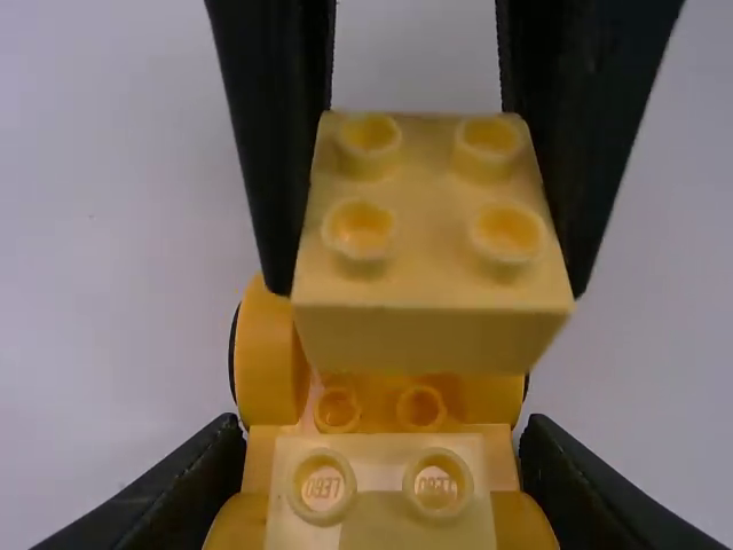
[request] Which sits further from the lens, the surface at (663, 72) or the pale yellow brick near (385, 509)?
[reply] the surface at (663, 72)
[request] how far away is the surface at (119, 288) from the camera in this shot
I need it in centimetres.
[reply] 13.3 cm
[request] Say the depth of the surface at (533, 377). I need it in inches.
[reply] 4.4 in
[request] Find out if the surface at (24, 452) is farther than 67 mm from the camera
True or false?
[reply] true
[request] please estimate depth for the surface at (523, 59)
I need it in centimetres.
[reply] 7.6 cm
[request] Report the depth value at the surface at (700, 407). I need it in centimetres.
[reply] 10.7 cm
